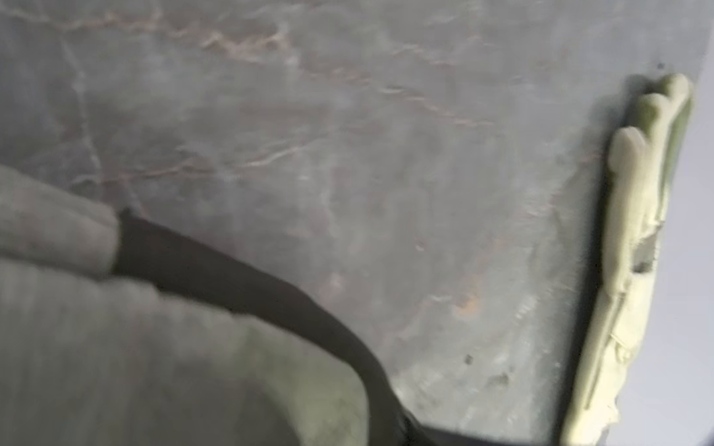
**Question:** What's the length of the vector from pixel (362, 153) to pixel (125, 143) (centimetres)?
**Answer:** 6.1 centimetres.

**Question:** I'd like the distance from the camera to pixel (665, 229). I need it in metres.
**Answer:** 0.440 metres.

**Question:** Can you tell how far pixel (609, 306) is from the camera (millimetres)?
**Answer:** 286 millimetres.

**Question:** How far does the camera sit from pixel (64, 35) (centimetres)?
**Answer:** 5.9 centimetres.

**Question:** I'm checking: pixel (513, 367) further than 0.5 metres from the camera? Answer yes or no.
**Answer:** No.

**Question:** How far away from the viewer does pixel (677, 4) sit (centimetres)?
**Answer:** 30.1 centimetres.

